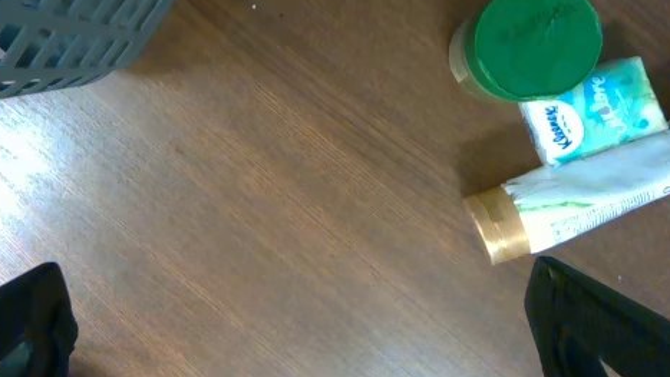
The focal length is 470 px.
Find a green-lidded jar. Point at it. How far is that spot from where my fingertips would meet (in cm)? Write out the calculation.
Where the fingertips would meet: at (297, 286), depth ≈ 9.5 cm
Green-lidded jar: at (524, 49), depth ≈ 25.2 cm
Ahead = object depth − fingertip depth = 25.2 − 9.5 = 15.7 cm
Right of the fingertips ≈ 12.1 cm
Down from the fingertips ≈ -7.3 cm
Straight-line distance = √(ahead² + right² + down²) = √(15.7² + 12.1² + (-7.3)²) = 21.1 cm
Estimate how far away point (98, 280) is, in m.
0.388
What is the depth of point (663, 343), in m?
0.065
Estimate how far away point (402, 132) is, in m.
0.347
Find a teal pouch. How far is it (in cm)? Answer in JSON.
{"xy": [604, 113], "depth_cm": 29.7}
